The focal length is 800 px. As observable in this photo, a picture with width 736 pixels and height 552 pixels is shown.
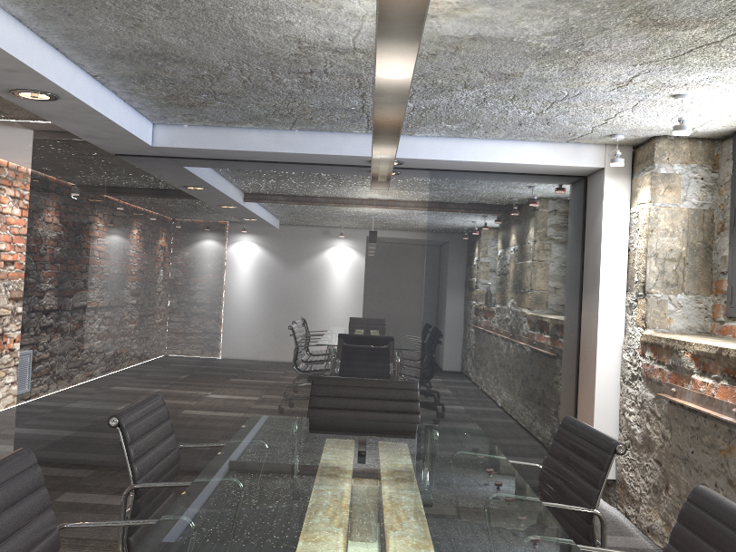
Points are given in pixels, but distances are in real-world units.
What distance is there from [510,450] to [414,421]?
1855 millimetres

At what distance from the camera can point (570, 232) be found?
514 cm

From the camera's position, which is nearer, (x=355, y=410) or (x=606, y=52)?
(x=606, y=52)

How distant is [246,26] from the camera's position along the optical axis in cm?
286

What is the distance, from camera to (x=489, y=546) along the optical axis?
1707 millimetres

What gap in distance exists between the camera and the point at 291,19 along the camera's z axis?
2.76m

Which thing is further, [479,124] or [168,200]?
[168,200]

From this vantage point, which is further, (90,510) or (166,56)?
(90,510)

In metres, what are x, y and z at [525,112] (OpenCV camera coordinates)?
(0.79, -0.82, 4.04)

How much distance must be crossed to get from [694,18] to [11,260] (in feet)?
13.5

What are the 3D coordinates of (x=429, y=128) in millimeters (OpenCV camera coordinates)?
(344, -832, 4524)

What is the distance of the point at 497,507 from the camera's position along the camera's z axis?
2.02 meters

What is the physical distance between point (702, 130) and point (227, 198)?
9.26ft

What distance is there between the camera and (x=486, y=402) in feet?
16.8

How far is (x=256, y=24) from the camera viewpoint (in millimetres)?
2828

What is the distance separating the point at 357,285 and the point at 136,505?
3.01 metres

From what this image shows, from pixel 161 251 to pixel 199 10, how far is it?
105 inches

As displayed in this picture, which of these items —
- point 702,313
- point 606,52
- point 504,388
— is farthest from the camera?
point 504,388

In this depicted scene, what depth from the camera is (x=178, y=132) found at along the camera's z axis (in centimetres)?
477

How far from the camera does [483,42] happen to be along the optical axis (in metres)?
2.92

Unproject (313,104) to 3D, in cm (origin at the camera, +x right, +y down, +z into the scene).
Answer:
(-28, -87, 407)

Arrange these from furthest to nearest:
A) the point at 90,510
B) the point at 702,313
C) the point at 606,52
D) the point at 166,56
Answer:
the point at 702,313 → the point at 90,510 → the point at 166,56 → the point at 606,52

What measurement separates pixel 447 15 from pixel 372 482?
59.9 inches
